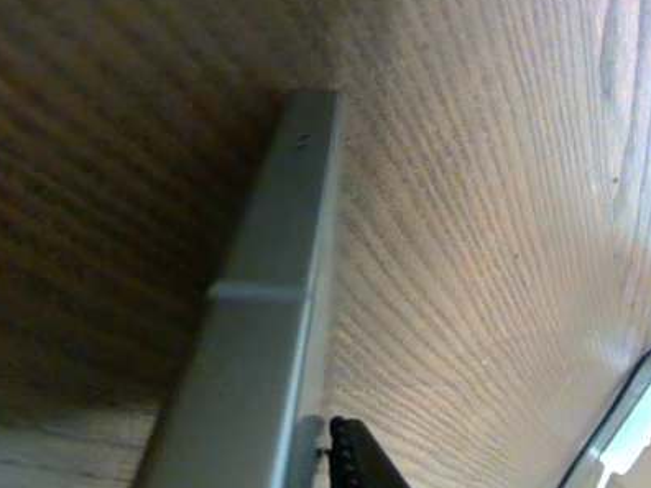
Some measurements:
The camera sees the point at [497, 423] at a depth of 25.3 centimetres.
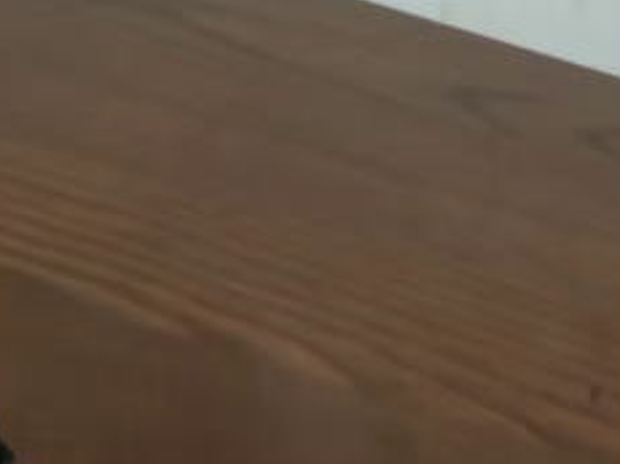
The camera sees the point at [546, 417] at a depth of 33.0 centimetres.
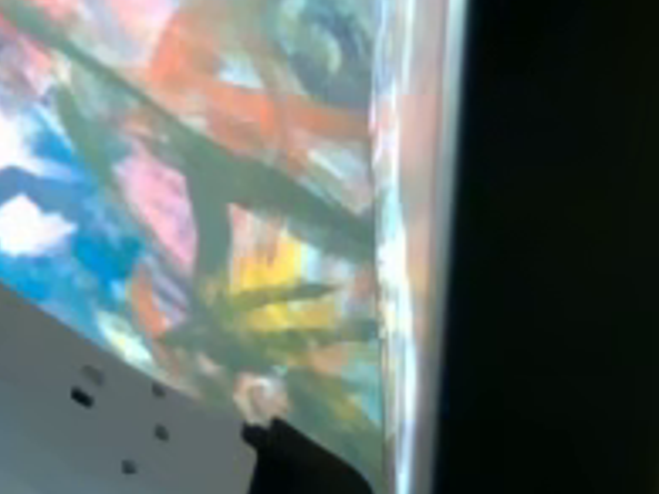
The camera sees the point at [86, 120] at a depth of 119.1 centimetres.
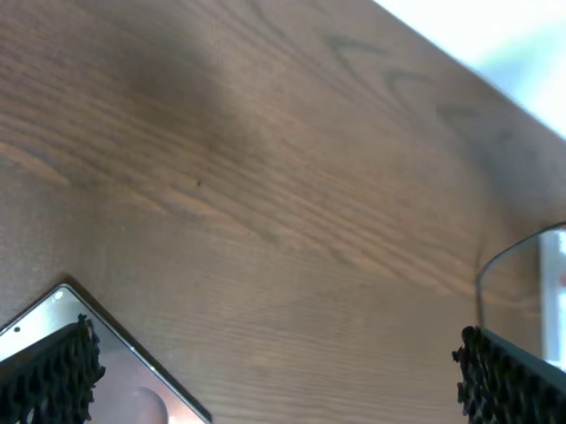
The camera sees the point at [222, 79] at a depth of 36.5 centimetres.
